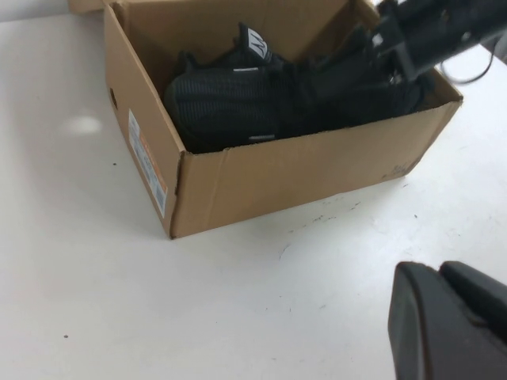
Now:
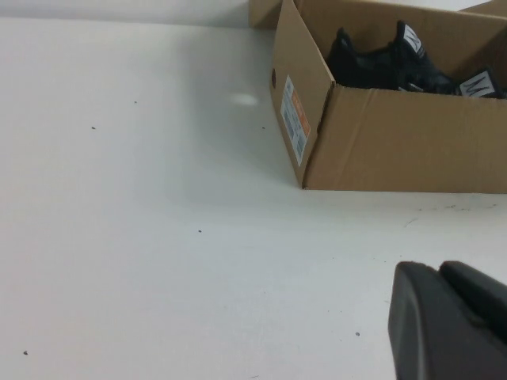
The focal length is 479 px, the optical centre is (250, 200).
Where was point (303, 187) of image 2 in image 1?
[172, 238]
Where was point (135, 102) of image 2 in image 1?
out of view
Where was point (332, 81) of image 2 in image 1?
[182, 151]
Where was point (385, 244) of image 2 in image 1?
[263, 286]
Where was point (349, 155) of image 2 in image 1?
[214, 203]
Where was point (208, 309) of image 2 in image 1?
out of view
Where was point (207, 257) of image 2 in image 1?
[80, 370]
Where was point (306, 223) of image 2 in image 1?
[182, 286]
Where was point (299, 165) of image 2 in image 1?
[162, 216]
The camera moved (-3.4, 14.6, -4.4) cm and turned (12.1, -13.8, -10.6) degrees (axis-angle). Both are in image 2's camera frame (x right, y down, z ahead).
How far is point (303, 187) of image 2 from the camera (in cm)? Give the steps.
Same point in image 1: (172, 238)
Lens distortion: small
Corrected for the turn = (172, 238) rotated by (-12.1, 13.8, 10.6) degrees = (272, 337)
Parallax in y = 337 − 187 = 150 px
Pixels from centre = 337 − 200 = 137 px
Depth = (focal length × move down − pixels from centre × move ahead) / parallax = (479 × 14.6 − 137 × (-4.4)) / 150 = (6993.4 − (-602.8)) / 150 = 7596.2 / 150 = 50.6 cm
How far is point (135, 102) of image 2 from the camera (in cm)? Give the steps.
Same point in image 1: out of view, so can't triangulate
Estimated depth ≈ 57.2 cm
